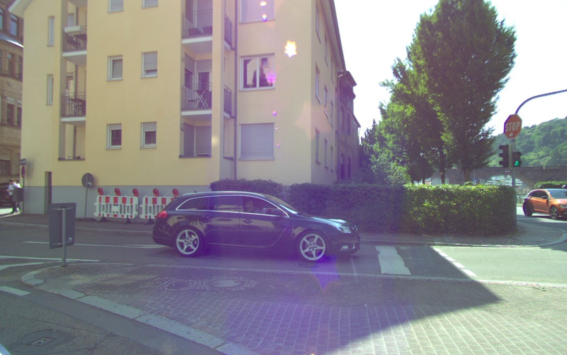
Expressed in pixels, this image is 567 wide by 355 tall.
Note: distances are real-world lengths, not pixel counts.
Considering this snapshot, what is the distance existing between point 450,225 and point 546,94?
6.15m

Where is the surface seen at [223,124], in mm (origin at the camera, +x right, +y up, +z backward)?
(-2392, 2025, -13954)

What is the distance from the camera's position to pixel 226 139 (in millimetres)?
14561

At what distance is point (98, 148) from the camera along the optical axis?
571 inches

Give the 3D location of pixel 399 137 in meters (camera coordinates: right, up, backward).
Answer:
(8.34, 2.77, -25.66)

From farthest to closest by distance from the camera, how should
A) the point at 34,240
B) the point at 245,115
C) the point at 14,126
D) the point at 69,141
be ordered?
the point at 14,126 → the point at 69,141 → the point at 245,115 → the point at 34,240

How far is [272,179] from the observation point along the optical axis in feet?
46.2

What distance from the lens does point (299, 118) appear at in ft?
45.7

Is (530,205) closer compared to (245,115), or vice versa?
(245,115)

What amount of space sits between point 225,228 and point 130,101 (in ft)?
30.3

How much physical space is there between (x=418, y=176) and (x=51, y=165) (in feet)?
86.0

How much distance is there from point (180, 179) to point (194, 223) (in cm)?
642

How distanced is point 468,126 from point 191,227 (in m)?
13.4

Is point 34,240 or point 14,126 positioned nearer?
point 34,240

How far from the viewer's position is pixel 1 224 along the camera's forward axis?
43.6ft

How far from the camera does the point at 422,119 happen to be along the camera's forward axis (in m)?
20.3

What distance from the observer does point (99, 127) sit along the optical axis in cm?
1451

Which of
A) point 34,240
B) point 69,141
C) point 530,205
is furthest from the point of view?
point 530,205

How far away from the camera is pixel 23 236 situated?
10.9m

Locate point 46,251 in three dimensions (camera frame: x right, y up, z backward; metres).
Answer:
(-5.52, -1.68, -8.16)

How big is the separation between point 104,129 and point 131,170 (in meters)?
2.13

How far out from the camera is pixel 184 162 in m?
13.5

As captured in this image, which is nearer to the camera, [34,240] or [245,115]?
[34,240]
